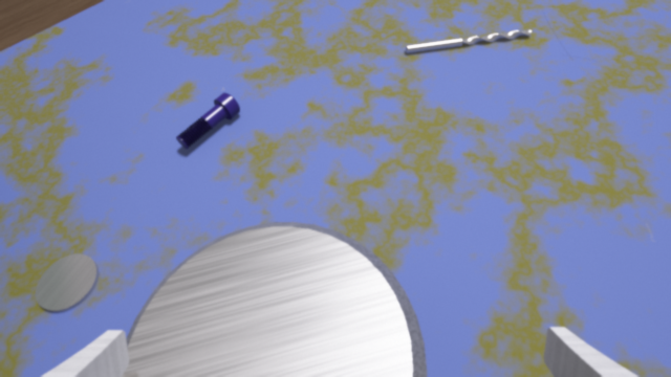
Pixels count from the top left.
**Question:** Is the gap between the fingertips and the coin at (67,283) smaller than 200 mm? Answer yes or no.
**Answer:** yes

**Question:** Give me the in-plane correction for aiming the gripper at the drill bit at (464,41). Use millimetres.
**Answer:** right 71 mm, then up 80 mm

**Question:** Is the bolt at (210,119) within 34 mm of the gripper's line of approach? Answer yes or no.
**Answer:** no

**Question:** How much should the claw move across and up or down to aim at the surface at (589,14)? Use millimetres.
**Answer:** right 145 mm, then up 96 mm

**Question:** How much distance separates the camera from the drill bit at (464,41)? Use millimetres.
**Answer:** 221 mm

